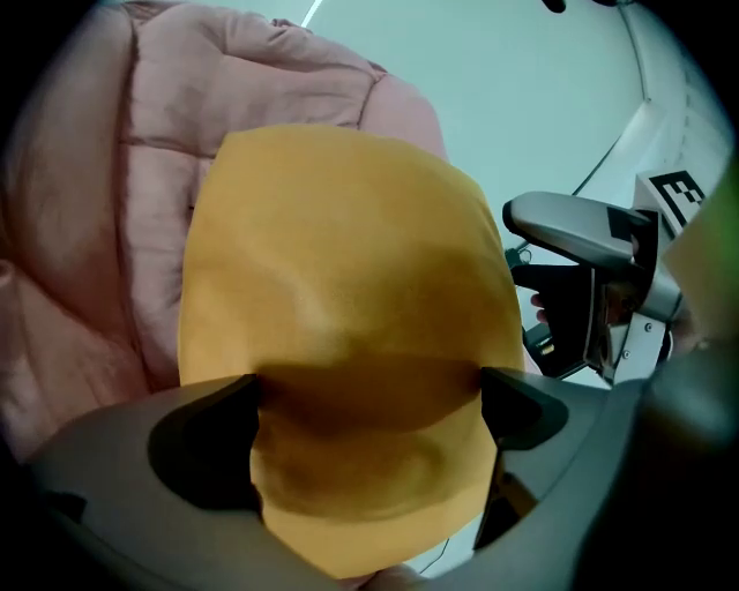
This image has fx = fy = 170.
point [423, 334] z-depth: 0.10 m
point [457, 339] behind point [327, 348] (depth): 0.02 m
depth at point [321, 318]: 0.08 m
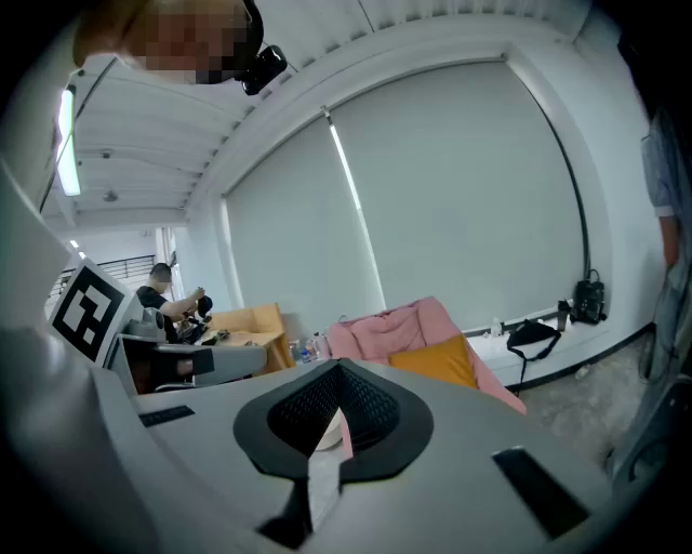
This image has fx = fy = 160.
point [402, 239] z-depth: 1.04 m
point [242, 262] behind point [396, 359] (depth): 0.97 m
depth at point [282, 246]: 1.41 m
